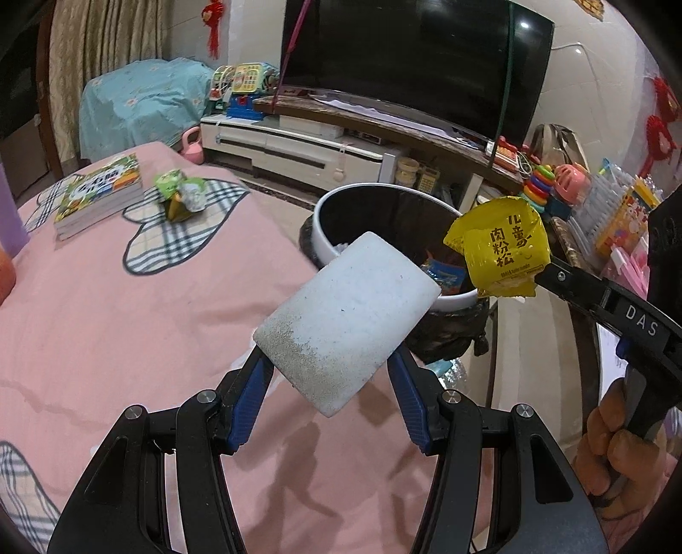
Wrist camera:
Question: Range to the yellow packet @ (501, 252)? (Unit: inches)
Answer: 4.3 inches or so.

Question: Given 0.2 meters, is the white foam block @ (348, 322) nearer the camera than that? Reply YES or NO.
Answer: YES.

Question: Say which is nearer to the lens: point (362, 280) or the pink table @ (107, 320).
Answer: Should be point (362, 280).

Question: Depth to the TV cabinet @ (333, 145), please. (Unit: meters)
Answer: Roughly 1.021 meters.

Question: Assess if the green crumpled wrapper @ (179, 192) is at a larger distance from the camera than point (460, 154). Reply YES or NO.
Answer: NO.

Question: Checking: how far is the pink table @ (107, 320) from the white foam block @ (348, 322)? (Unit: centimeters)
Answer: Best guess: 22.3 centimeters.

